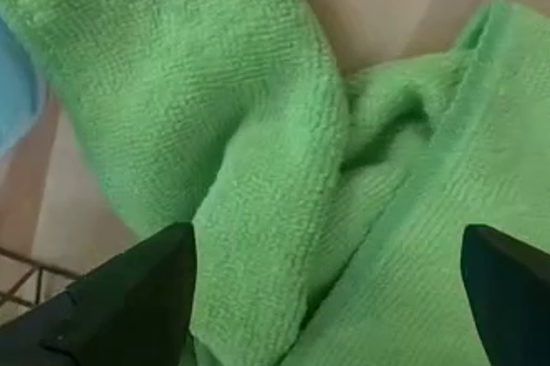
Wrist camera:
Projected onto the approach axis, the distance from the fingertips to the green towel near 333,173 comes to 0.024 meters.
